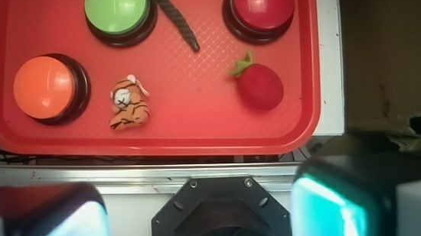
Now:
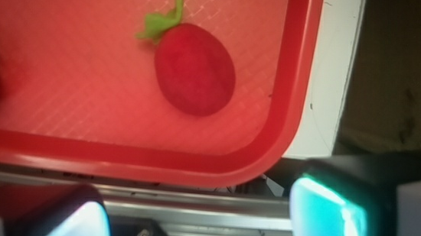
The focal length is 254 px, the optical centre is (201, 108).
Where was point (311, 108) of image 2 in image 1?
[325, 103]
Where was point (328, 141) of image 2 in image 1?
[340, 122]
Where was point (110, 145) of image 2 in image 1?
[214, 138]
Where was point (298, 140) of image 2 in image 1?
[321, 123]
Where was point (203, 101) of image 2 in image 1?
[271, 99]
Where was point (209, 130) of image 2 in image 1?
[269, 123]
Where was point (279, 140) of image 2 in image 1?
[310, 124]
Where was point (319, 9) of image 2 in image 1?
[317, 48]
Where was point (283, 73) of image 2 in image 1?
[305, 84]
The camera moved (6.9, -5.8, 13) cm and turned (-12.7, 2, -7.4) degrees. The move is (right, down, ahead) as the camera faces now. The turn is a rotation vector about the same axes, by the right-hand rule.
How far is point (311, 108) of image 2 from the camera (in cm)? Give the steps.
In image 1: (325, 103)
Lens distortion: small
With the camera's turn undone = (325, 103) rotated by (12.7, -2, 7.4) degrees = (320, 62)
Parallax in y = 62 − 108 = -46 px
Pixels from centre = 62 − 108 = -46 px
Depth = (focal length × move down − pixels from centre × move ahead) / parallax = (254 × (-5.8) − (-46) × 13) / (-46) = (-1473.2 − (-598)) / (-46) = -875.2 / (-46) = 19.0 cm
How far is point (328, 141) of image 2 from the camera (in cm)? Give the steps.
In image 1: (340, 122)
Lens distortion: small
With the camera's turn undone = (340, 122) rotated by (12.7, -2, 7.4) degrees = (330, 83)
Parallax in y = 83 − 141 = -58 px
Pixels from centre = 83 − 108 = -25 px
Depth = (focal length × move down − pixels from centre × move ahead) / parallax = (254 × (-5.8) − (-25) × 13) / (-58) = (-1473.2 − (-325)) / (-58) = -1148.2 / (-58) = 19.8 cm
